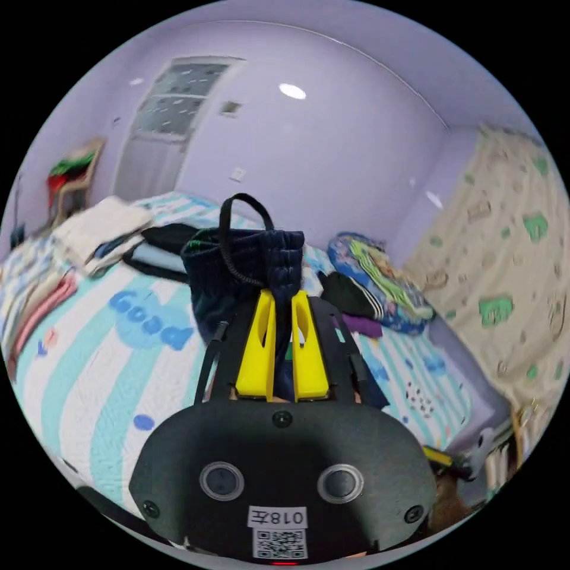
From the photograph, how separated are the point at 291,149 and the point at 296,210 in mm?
614

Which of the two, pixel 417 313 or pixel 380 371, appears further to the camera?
pixel 417 313

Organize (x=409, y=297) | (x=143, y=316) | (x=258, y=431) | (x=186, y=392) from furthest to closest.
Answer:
(x=409, y=297), (x=143, y=316), (x=186, y=392), (x=258, y=431)

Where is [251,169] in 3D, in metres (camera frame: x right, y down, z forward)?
(-0.331, -1.128, 1.321)

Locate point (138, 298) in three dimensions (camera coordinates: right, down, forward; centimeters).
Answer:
(-44.0, 2.9, 38.0)

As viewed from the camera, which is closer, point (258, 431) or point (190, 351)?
point (258, 431)

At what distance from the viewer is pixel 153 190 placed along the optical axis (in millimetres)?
1280

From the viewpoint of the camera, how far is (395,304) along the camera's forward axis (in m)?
0.911

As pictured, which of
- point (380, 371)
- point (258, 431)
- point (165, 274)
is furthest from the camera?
point (380, 371)

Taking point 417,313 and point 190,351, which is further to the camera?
point 417,313

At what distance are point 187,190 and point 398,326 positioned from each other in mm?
2206

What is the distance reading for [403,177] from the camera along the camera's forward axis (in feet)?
4.404

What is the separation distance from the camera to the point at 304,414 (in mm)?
48

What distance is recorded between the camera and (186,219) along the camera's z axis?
70.2 cm

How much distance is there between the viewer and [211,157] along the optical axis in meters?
1.212

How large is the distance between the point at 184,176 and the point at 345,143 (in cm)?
163.4

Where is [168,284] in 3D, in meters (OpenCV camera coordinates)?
(-0.403, -0.015, 0.487)

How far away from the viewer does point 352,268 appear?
128.7cm

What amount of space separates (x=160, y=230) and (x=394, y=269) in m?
1.657

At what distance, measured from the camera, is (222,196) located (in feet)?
4.695

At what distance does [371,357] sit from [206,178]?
193.7cm

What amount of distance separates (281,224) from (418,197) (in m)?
1.674

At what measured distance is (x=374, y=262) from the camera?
1293 millimetres
